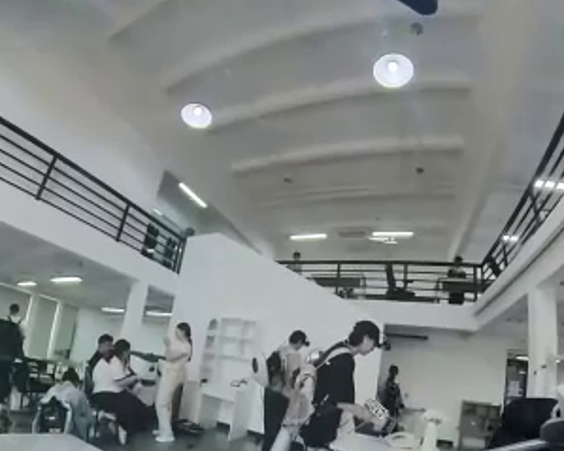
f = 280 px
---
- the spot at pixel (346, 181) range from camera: 7.05 m
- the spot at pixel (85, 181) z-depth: 4.05 m
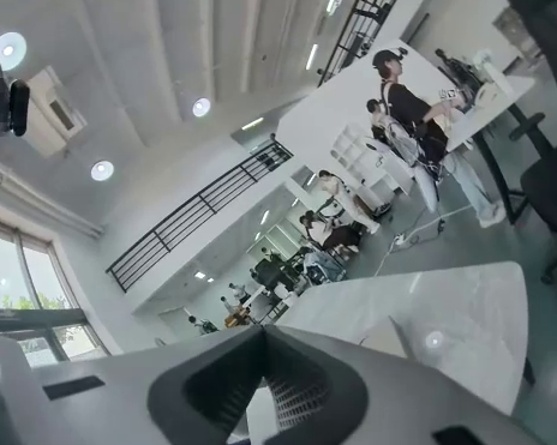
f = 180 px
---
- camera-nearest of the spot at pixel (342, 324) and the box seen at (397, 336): the box seen at (397, 336)
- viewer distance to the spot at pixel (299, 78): 7.10 m
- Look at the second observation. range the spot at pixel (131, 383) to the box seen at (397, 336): 0.45 m
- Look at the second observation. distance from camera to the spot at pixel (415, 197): 2.79 m
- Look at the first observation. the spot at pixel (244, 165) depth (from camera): 7.19 m
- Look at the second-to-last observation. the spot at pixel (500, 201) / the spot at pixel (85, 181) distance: 8.28 m
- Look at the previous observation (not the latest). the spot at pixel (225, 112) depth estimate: 5.99 m
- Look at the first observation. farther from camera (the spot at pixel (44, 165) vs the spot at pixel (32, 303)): the spot at pixel (32, 303)
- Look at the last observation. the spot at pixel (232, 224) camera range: 4.33 m
